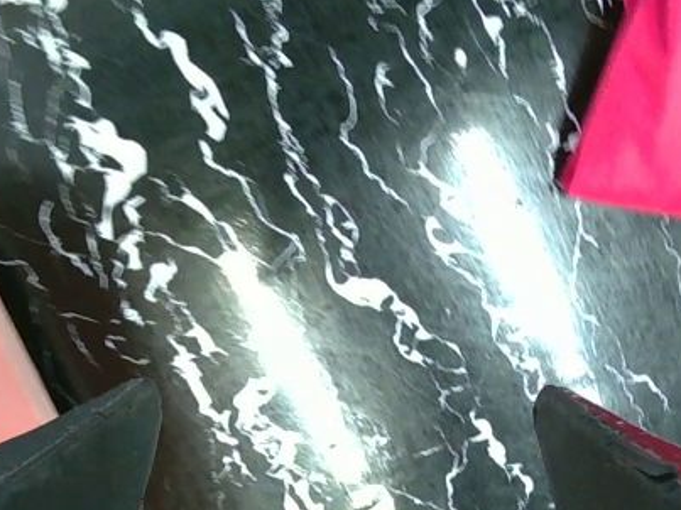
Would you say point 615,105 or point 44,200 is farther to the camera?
point 44,200

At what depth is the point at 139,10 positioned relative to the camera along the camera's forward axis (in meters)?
0.319

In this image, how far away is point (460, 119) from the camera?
32.6 centimetres

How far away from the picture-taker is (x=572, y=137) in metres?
0.327

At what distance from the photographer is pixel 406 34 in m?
0.321

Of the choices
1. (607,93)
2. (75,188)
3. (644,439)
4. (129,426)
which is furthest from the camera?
(75,188)

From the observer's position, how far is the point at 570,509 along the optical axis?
0.410 ft

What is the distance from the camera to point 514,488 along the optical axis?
35.0 centimetres

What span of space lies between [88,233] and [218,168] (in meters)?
0.073

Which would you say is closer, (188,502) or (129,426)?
(129,426)

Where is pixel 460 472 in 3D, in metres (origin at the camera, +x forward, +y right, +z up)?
(0.349, 0.065, -0.118)

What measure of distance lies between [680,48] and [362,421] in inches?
9.16

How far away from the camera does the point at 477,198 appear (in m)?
0.331

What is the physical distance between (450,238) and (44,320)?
210mm

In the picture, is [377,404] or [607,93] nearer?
[607,93]

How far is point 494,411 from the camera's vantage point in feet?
1.130

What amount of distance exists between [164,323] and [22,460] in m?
0.248

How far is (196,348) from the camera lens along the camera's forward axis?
1.112 feet

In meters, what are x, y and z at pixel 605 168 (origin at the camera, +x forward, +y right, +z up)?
(0.317, 0.127, 0.041)

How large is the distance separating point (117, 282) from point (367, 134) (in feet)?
0.477

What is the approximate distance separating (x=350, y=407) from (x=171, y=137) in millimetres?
163

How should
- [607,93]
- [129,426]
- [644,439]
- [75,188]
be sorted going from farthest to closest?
1. [75,188]
2. [607,93]
3. [129,426]
4. [644,439]

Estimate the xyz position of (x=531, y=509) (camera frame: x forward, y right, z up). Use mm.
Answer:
(352, 106, -141)
